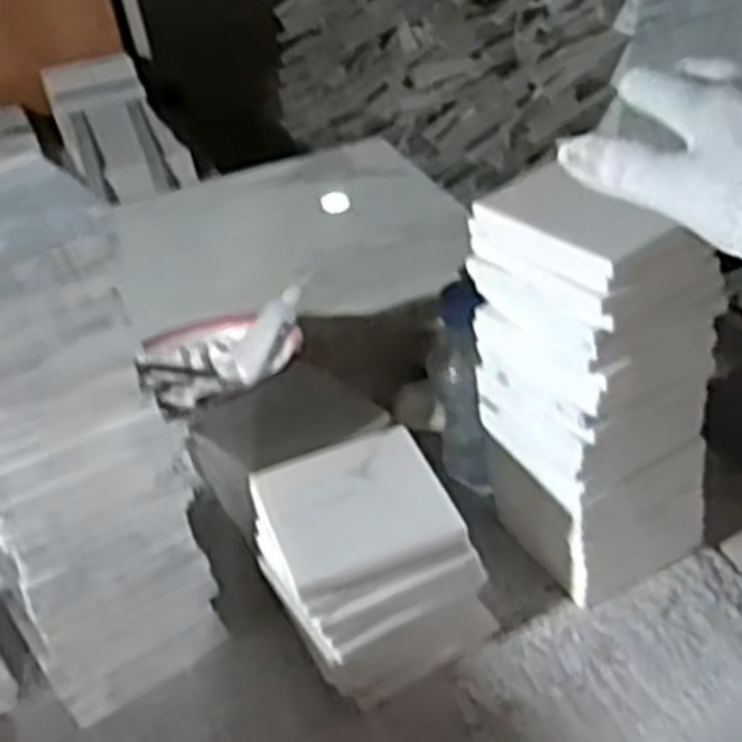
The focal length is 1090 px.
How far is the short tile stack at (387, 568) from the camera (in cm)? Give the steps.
Edge pixels: (308, 454), (435, 668)
Real span ≈ 15.2 cm
Span in the image = √((435 - 308)² + (668 - 454)²) = 249 px
Distance = focal length · real span / span in the image = 1090 · 15.2 / 249 = 66.5 cm
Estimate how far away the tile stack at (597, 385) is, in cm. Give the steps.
Edge pixels: (552, 163), (586, 607)
Real span ≈ 27.6 cm
Span in the image = √((586 - 552)² + (607 - 163)²) = 445 px
Distance = focal length · real span / span in the image = 1090 · 27.6 / 445 = 67.6 cm
